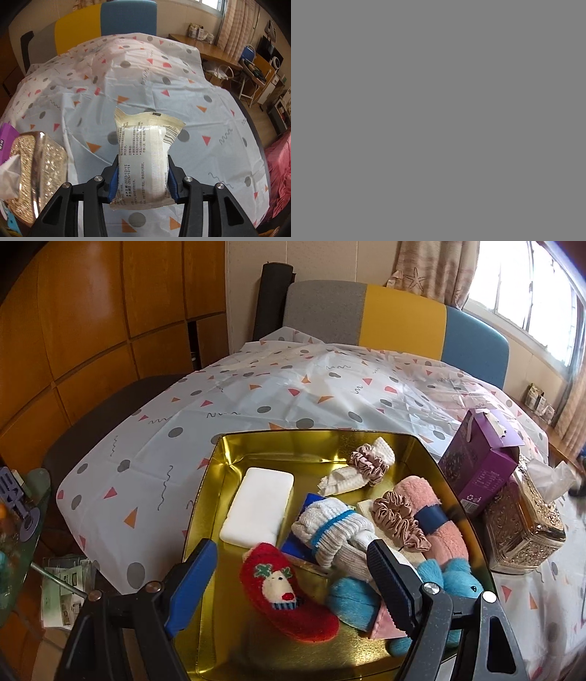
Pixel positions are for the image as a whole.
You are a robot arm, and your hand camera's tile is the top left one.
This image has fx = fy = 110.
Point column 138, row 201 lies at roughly 8.2 cm from the camera.
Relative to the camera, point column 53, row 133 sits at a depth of 23.0 cm.
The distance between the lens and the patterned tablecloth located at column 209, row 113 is 27.8 cm.
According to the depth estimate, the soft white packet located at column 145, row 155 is 9.6 cm from the camera.
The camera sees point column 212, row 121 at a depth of 26.3 cm.
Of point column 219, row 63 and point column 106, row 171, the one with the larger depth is point column 219, row 63.
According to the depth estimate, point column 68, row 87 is 34.7 cm from the camera.
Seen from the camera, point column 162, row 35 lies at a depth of 78.8 cm.
